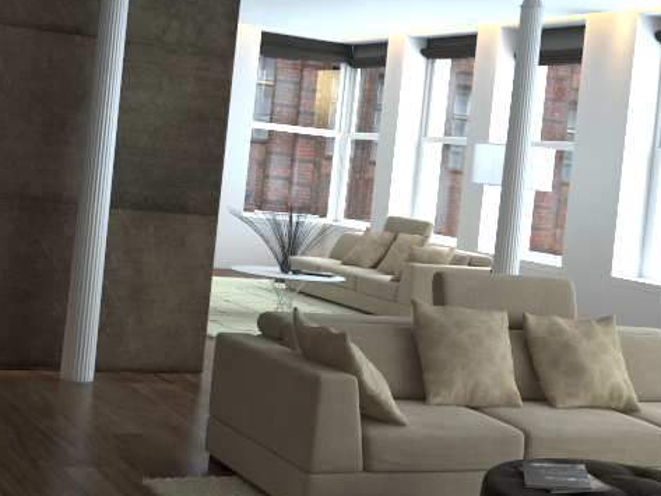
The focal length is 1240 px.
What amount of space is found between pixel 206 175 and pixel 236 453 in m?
2.78

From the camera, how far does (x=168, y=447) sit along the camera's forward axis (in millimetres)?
5796

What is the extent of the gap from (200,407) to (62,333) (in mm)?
1118

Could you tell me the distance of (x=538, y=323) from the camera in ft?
19.4

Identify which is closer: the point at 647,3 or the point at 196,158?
the point at 196,158

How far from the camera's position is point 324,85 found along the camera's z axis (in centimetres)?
1602

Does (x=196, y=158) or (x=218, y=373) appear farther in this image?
(x=196, y=158)

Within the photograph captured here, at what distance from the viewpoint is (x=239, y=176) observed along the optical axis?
49.9 feet

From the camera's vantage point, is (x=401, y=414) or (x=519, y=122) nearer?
(x=401, y=414)

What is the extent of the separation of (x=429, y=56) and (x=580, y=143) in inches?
129

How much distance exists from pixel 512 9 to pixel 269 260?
5351mm

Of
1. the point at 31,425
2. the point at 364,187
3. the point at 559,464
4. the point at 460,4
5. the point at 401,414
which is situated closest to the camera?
the point at 559,464

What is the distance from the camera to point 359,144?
15.8 metres

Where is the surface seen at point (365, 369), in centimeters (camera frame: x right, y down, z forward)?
(14, 47, 491)

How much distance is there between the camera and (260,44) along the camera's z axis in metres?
15.4

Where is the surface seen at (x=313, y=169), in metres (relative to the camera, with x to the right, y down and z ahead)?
(-0.22, -1.02, 16.03)

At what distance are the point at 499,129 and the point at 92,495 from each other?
8.68 metres

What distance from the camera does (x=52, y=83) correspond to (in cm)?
718

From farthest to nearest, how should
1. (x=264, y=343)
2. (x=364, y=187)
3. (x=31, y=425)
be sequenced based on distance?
(x=364, y=187), (x=31, y=425), (x=264, y=343)

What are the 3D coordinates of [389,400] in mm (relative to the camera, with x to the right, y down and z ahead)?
(228, 594, 4920)

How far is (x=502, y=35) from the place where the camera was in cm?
1274

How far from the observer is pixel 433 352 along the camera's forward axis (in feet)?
18.1

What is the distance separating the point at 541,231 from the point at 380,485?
792 centimetres
